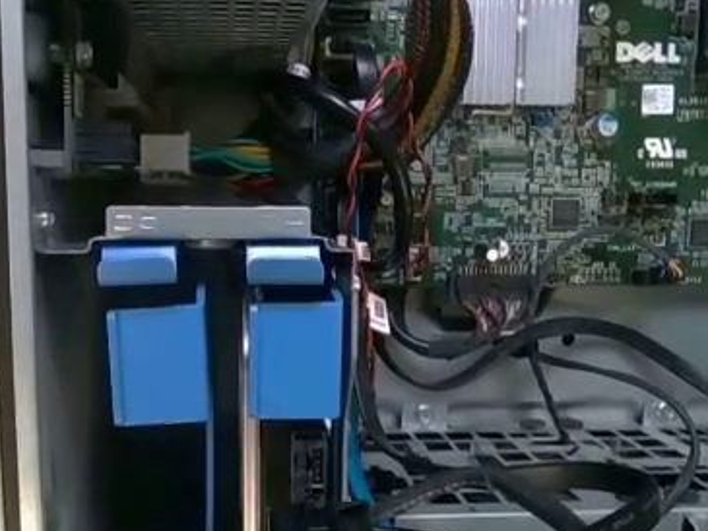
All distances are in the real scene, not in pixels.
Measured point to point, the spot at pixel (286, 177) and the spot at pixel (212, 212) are 8.7 cm apart.
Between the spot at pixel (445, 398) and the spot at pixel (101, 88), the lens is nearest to the spot at pixel (101, 88).
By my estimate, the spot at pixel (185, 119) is 28.7 cm from the camera.
